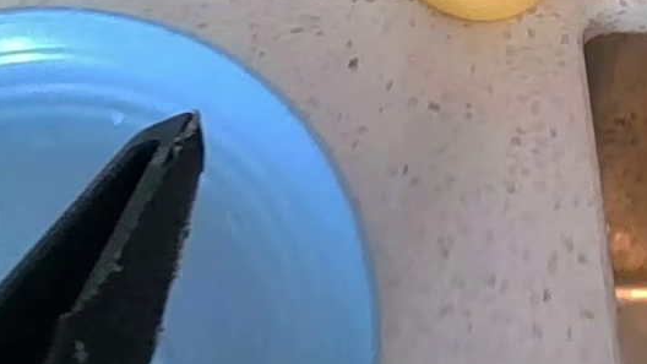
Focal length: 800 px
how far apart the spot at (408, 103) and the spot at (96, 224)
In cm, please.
~15.5 centimeters.

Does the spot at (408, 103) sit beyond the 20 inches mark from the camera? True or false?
False.

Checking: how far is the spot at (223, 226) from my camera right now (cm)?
~21.7 centimeters.

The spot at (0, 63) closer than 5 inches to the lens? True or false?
False.

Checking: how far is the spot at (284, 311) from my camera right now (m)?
~0.199 meters.

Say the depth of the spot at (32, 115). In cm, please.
~24.5 centimeters.

